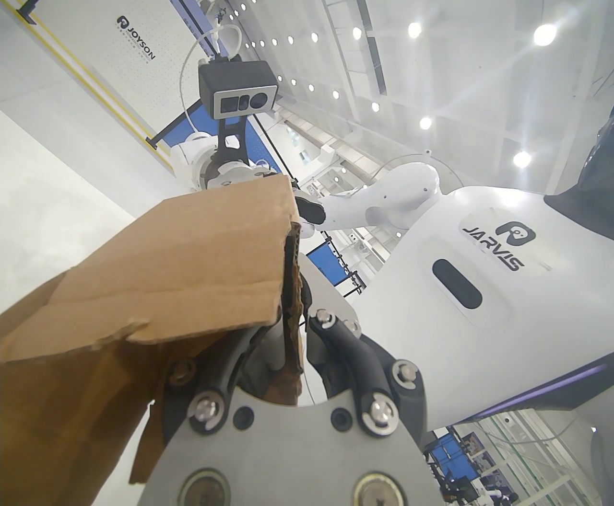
Need to know if the spot at pixel (329, 330) is further from the camera than the spot at pixel (319, 386).
=> No
How far off is the spot at pixel (60, 120) from the spot at pixel (501, 477)? Use metres.
=> 7.86
Tell me how far into the scene the spot at pixel (529, 270) sits, measured from the camera. Use metres.
=> 0.21
the spot at pixel (60, 120) vs the spot at pixel (501, 477), which is further away
=> spot at pixel (501, 477)
Length of the straight line joining the spot at pixel (478, 43) and the spot at pixel (319, 386)? Use metres.
=> 5.01
Checking: how far is the spot at pixel (529, 270) from the spot at pixel (329, 330)? Use metres.
=> 0.24
For this image, determine the depth of the spot at pixel (324, 181). Use metres.
=> 6.84
